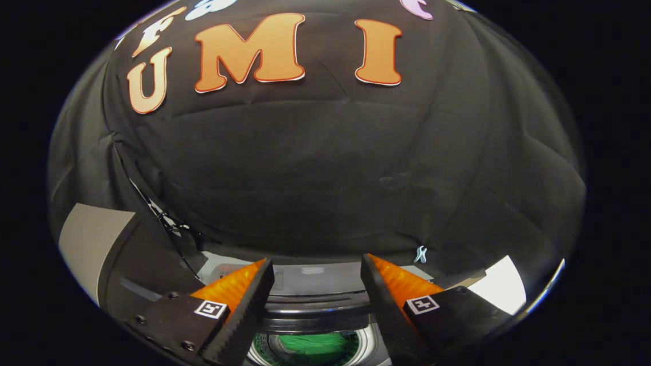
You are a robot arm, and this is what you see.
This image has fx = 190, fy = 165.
> Compute the depth of point x=257, y=252 in camera coordinates. Report lengths in cm. Return JSON.
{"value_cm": 101.5}
> Point x=209, y=134 and point x=248, y=88: distance? Report lengths in cm. Return JSON.
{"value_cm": 24.5}
> What's the camera-distance offset of point x=214, y=231 beyond point x=248, y=88? Report lengths in cm. Return JSON.
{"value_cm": 45.3}
> Which sits closer to the camera, point x=283, y=232 or point x=209, y=134, in this frame? Return JSON.
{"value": "point x=209, y=134"}
> How far away from the viewer does point x=261, y=79 sit? Report lengths in cm. Return JSON.
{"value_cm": 48.7}
